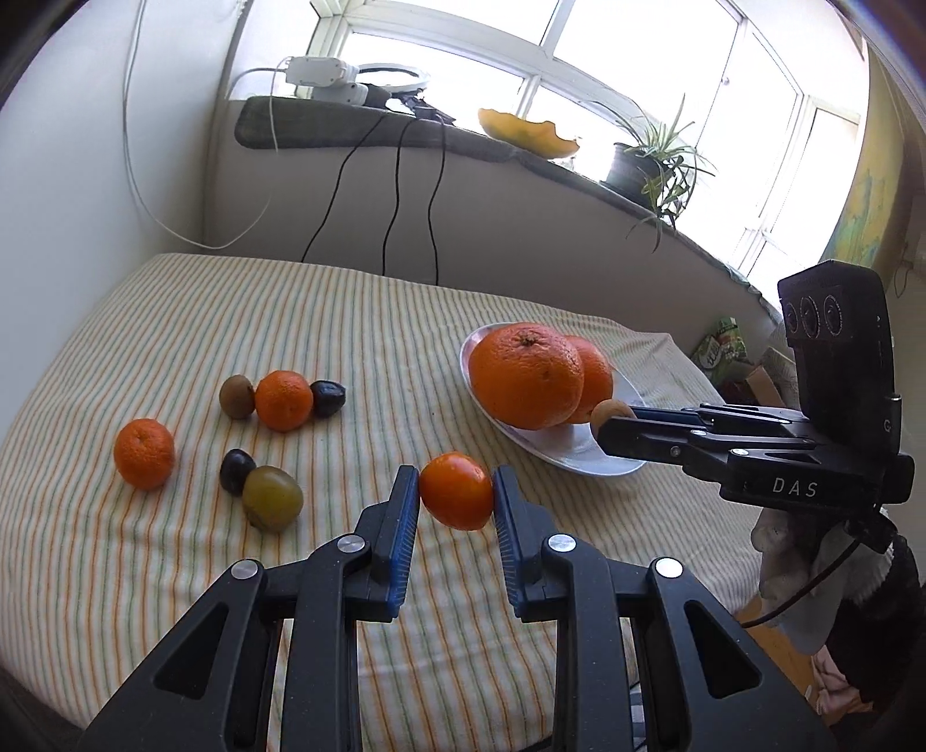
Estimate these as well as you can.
Question: Which of the two gets the smaller horizontal pixel coordinate, the big navel orange seen at (525,369) or the small brown fruit seen at (236,395)?
Answer: The small brown fruit

Question: Is the statement that the big navel orange seen at (525,369) outsizes the small brown fruit seen at (236,395) in real life untrue?
Answer: No

Question: Would cropping away the left half of the photo leave the small brown fruit seen at (236,395) in it?
Answer: No

Question: From a fixed spot the same distance from both, which of the big navel orange seen at (525,369) or the small brown fruit seen at (236,395) would need more zoom to fill the frame?
Answer: The small brown fruit

